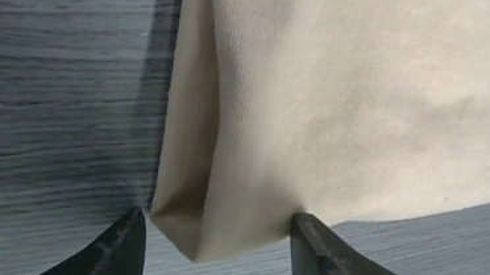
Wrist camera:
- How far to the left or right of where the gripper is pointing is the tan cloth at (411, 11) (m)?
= 0.057 right
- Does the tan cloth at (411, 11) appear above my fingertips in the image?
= yes
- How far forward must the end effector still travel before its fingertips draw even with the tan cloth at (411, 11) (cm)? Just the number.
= 5.1
